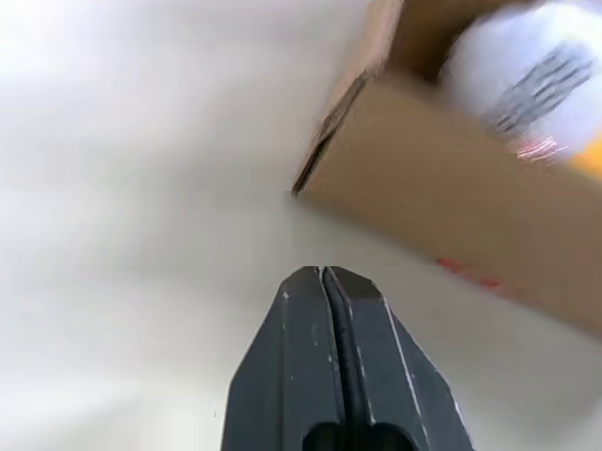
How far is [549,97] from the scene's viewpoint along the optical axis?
0.437ft

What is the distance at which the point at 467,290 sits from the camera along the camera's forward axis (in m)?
0.15

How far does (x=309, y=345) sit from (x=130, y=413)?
0.07 m

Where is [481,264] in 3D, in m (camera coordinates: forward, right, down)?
(0.146, 0.056, 0.012)

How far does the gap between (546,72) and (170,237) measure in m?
0.12

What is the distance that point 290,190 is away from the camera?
14.9 centimetres

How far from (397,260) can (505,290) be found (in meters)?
0.04

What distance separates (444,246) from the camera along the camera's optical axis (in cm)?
14.5

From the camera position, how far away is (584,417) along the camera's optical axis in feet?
0.47

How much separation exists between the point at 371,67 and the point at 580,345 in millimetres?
123

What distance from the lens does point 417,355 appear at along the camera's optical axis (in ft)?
0.21

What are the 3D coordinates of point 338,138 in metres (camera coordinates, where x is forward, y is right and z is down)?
(0.116, 0.009, -0.021)

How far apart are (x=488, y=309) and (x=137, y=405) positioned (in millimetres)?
109

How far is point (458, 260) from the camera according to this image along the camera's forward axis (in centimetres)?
14.9

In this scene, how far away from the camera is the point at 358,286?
77 millimetres

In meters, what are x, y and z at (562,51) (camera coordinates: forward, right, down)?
(0.135, 0.074, -0.049)

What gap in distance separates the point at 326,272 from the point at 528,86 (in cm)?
9.4

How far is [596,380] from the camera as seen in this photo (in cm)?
15.1
